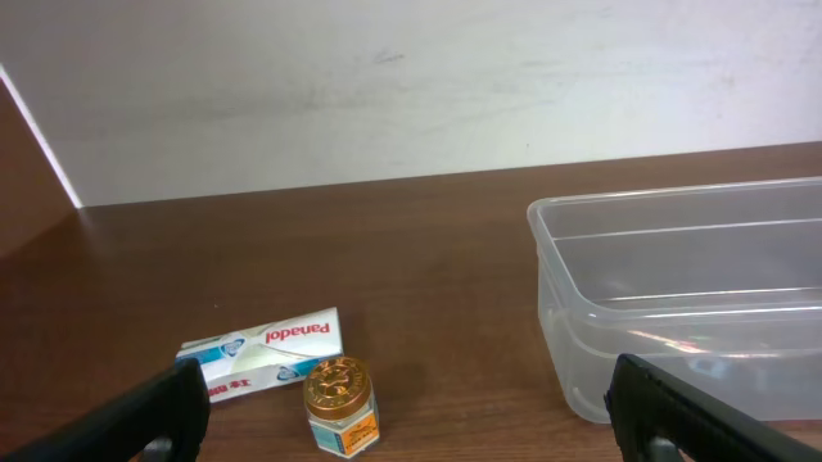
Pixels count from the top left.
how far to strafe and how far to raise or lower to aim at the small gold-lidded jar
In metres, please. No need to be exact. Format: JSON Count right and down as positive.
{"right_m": -0.04, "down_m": 0.11}
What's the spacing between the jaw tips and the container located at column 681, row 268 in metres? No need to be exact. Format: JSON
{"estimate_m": 0.31}
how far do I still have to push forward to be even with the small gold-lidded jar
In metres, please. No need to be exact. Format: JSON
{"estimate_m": 0.10}
